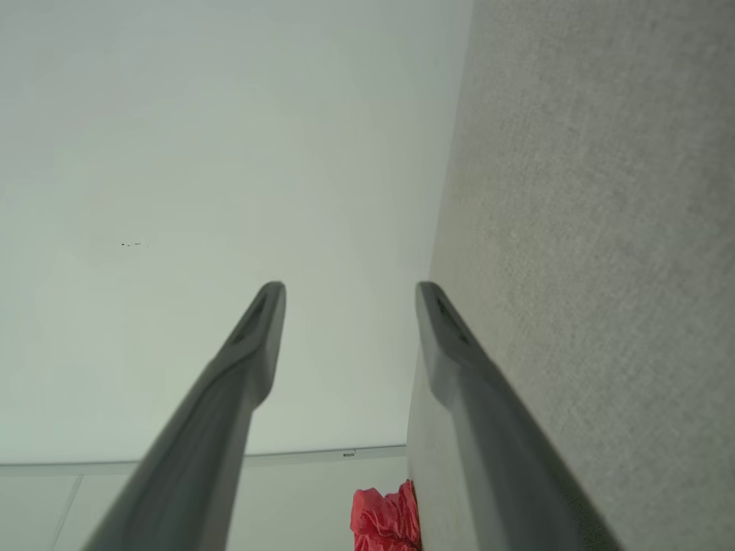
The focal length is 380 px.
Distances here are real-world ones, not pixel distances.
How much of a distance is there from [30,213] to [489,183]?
0.754m

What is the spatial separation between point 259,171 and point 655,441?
58.4cm

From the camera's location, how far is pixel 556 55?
0.188 metres

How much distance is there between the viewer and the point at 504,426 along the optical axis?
0.069 m

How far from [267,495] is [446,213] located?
101.0 centimetres

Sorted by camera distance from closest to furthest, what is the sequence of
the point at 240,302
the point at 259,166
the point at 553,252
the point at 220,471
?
the point at 220,471 < the point at 553,252 < the point at 259,166 < the point at 240,302

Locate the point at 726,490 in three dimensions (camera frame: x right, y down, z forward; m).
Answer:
(0.117, 0.070, 0.121)

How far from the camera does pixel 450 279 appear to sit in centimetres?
36.5

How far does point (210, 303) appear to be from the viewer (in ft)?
2.450

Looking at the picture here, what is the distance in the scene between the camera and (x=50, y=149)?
0.546 metres

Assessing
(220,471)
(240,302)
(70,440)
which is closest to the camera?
(220,471)

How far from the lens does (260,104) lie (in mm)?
539

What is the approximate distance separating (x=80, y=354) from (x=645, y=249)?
1.021 m

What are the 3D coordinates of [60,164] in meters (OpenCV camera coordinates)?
(-0.496, -0.181, 0.561)

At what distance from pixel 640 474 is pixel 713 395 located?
0.051 m

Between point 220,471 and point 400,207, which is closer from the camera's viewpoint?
point 220,471

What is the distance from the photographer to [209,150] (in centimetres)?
57.1

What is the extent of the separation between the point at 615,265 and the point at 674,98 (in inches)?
2.55

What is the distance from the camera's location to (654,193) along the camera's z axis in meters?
0.140

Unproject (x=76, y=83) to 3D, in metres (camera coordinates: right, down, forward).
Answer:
(-0.422, -0.279, 0.500)

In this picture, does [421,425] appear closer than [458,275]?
No

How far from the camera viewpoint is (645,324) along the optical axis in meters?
0.147

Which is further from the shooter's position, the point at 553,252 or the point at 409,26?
the point at 409,26
